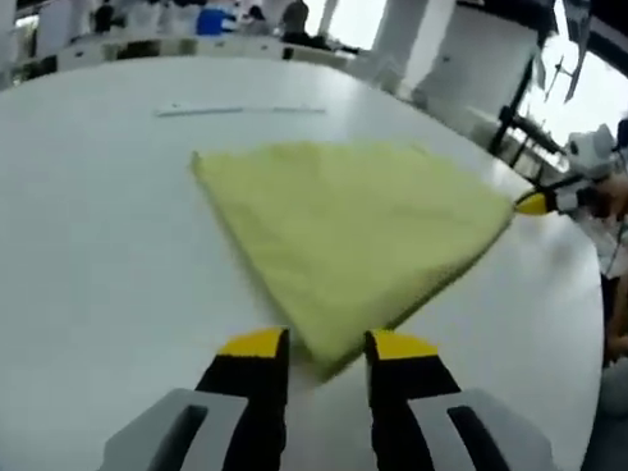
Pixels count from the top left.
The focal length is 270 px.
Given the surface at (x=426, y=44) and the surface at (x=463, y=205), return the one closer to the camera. Of the surface at (x=426, y=44) and the surface at (x=463, y=205), nearest the camera position is the surface at (x=463, y=205).
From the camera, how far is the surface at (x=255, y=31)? The surface at (x=255, y=31) lies at roughly 3039 mm from the camera.
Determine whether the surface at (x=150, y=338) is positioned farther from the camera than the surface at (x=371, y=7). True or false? False
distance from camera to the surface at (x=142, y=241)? The depth of the surface at (x=142, y=241) is 164 mm.
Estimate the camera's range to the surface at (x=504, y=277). The distance from the camera to the surface at (x=504, y=277) is 218 mm.
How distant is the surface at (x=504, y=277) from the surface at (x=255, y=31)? The direct distance between the surface at (x=255, y=31) and the surface at (x=504, y=277) works out to 4214 mm.
